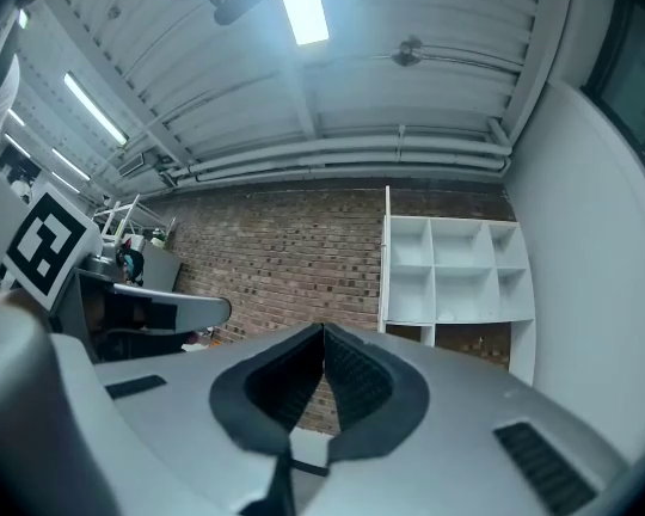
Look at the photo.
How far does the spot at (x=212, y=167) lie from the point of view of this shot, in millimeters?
1661 millimeters
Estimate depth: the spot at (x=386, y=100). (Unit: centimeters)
110.4 centimeters
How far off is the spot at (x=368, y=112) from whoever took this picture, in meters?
1.240 meters
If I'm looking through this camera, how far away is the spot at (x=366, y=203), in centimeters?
148.4 centimeters
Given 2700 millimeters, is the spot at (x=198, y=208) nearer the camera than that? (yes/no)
yes
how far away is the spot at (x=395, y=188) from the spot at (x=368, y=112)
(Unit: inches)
28.0 inches
